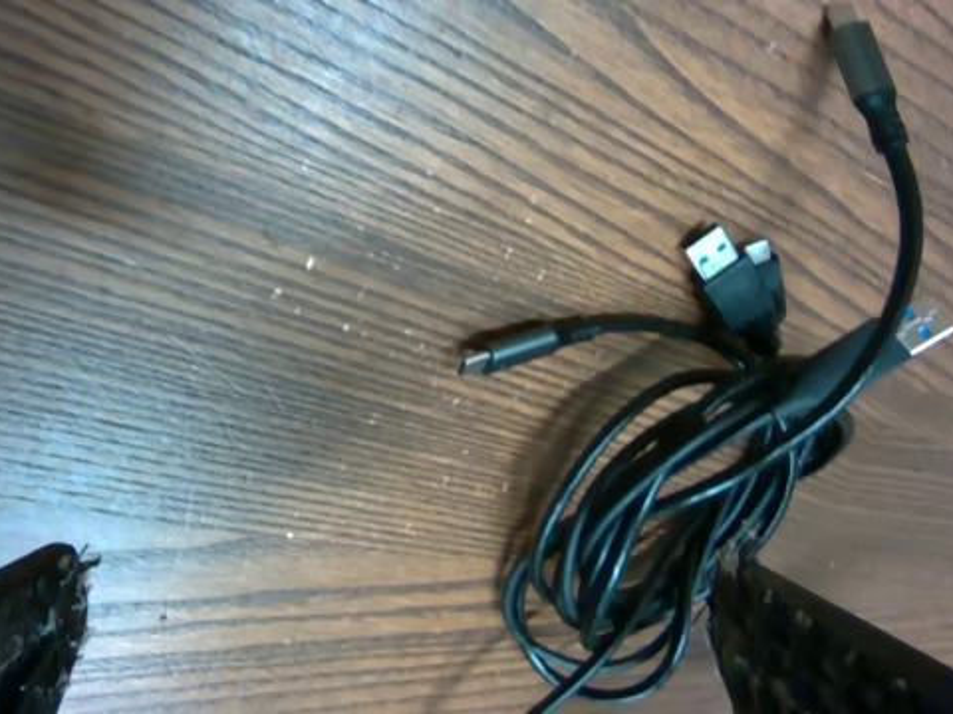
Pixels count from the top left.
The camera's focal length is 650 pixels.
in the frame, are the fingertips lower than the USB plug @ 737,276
Yes.
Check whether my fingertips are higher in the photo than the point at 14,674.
Yes.
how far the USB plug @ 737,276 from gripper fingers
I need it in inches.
6.2 in.
